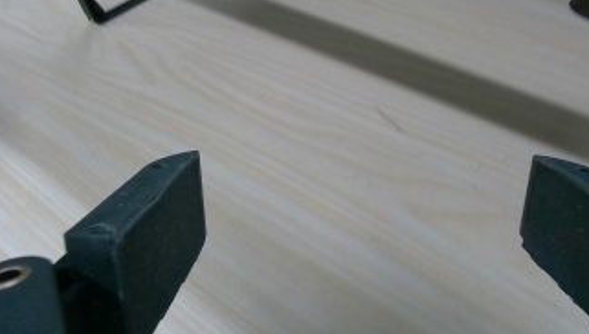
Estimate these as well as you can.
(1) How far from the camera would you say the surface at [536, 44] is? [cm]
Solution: It's roughly 29.2 cm from the lens.
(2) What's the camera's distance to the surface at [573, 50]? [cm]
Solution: Roughly 28.6 cm from the viewpoint.
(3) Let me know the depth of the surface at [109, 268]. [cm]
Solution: The depth is 6.4 cm.
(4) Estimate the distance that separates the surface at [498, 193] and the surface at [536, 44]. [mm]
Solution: Approximately 156 mm.
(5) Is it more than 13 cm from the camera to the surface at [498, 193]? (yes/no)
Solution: yes
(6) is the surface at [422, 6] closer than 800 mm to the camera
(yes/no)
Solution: yes
